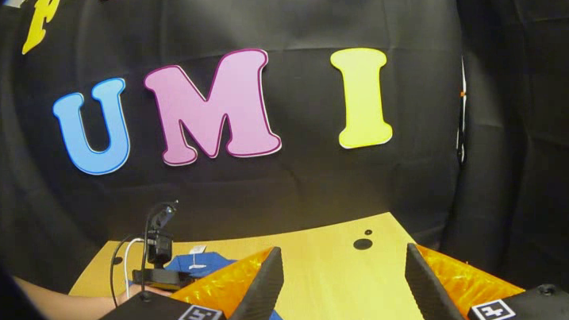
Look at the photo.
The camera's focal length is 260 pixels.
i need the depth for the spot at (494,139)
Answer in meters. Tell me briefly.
The distance between the lens and the spot at (494,139) is 0.619 m.
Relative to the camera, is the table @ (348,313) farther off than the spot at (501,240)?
No
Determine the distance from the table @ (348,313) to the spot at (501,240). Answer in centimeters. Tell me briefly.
The 3D distance between the table @ (348,313) and the spot at (501,240) comes to 66.2 cm.
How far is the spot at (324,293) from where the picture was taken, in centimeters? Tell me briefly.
The depth of the spot at (324,293) is 51.6 cm.
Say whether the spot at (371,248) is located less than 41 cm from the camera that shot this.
No
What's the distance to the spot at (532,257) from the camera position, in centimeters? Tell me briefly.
The range from the camera to the spot at (532,257) is 46.4 cm.
